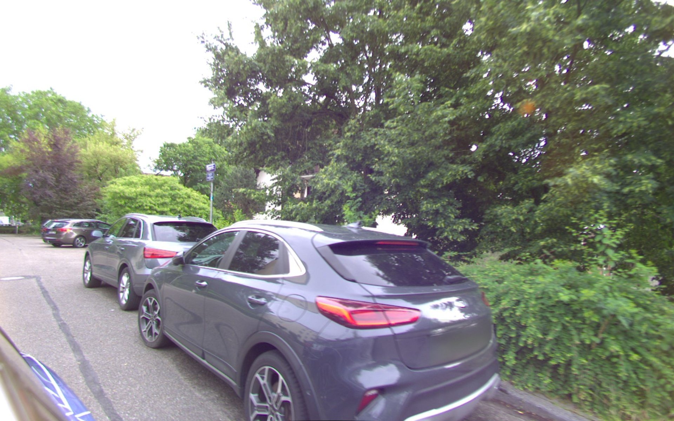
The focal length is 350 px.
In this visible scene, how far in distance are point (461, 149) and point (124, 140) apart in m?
42.1

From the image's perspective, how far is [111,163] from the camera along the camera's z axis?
1327 inches

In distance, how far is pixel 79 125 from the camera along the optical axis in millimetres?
43939

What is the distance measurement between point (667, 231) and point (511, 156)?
12.4ft

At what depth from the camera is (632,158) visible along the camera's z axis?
4.15m

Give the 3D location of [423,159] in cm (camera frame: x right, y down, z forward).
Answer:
(164, -87, 629)

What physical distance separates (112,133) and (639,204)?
45.0 metres

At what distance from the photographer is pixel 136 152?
37467 mm

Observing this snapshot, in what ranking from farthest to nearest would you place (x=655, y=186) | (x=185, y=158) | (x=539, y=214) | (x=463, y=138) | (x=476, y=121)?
(x=185, y=158), (x=463, y=138), (x=476, y=121), (x=539, y=214), (x=655, y=186)

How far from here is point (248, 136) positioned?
25.3 ft

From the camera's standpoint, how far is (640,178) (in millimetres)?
3981

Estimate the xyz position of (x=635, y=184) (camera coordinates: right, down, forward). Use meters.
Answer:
(3.44, -0.27, 3.97)

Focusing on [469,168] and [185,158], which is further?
[185,158]

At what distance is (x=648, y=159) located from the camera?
3917 mm

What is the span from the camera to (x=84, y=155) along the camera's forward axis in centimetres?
3226

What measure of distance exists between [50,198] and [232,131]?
30.2 meters

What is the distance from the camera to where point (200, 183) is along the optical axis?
130 ft

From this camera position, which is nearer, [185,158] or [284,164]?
[284,164]

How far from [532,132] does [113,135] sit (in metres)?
43.5

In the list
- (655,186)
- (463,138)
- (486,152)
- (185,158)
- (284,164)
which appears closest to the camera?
(655,186)

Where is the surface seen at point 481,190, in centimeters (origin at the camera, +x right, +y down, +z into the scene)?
(363, -45, 851)

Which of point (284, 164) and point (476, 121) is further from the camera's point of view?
point (284, 164)

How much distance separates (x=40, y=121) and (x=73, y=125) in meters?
7.46
